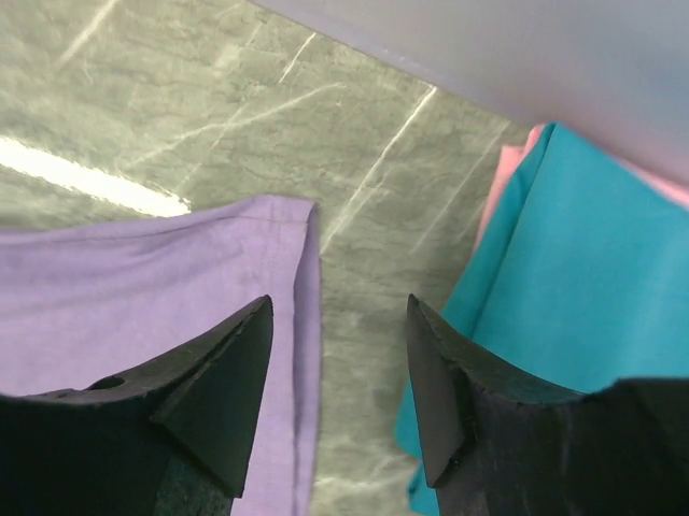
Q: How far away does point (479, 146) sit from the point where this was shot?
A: Approx. 23.3 cm
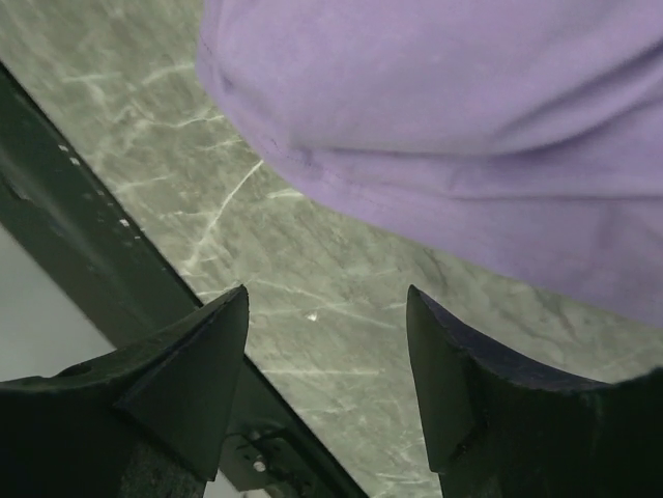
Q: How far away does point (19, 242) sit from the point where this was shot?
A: Approx. 33.4 cm
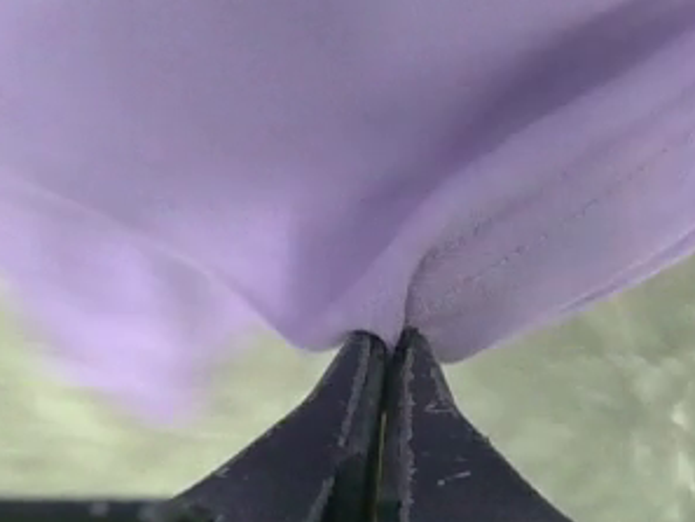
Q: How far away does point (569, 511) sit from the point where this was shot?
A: Approx. 25.7 cm
